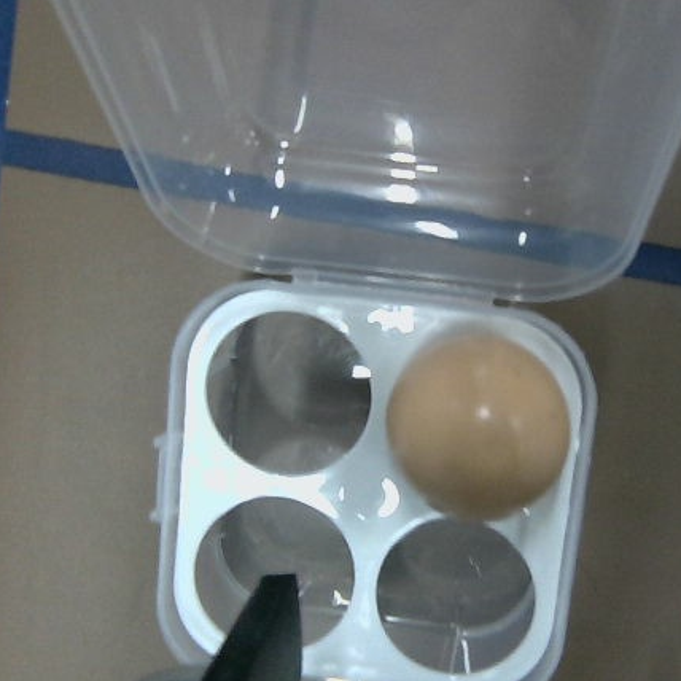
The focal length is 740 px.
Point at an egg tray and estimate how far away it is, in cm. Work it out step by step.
Pixel: (446, 632)
Endpoints: (159, 465), (580, 526)
Size in pixels = sqrt((580 - 159)^2 + (526 - 465)^2) = 425 px
Physical size ≈ 11.3 cm
Depth = focal length * physical size / size in pixels = 740 * 11.3 / 425 = 19.7 cm
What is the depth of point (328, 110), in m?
0.200
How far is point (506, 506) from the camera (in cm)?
15.6
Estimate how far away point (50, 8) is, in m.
0.199
